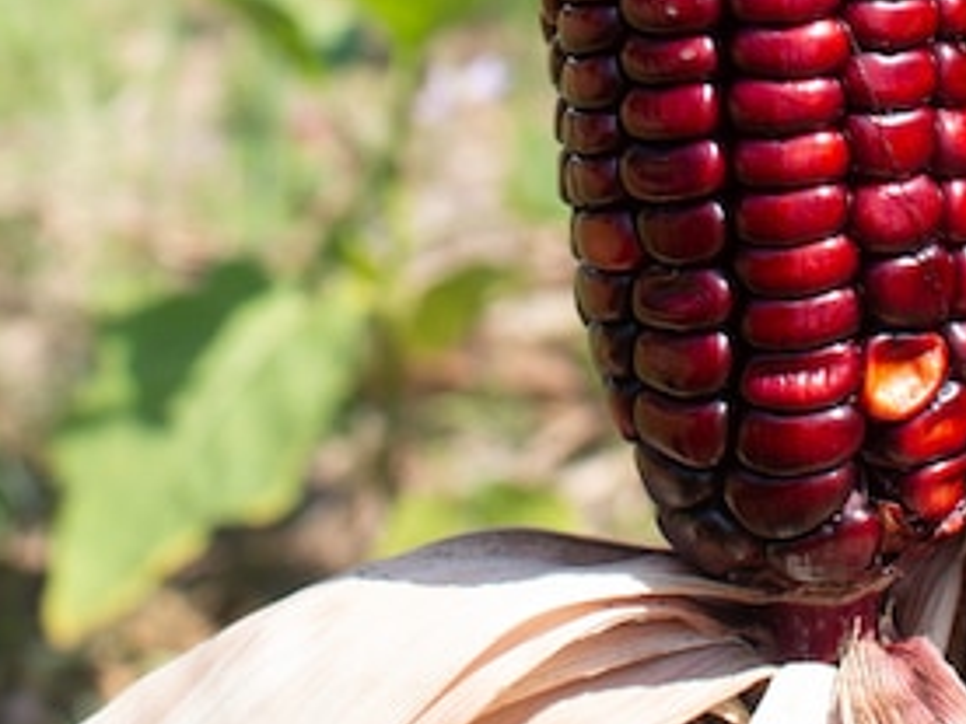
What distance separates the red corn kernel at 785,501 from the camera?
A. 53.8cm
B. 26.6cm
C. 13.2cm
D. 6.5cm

B

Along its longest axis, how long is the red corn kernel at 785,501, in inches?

0.4in.

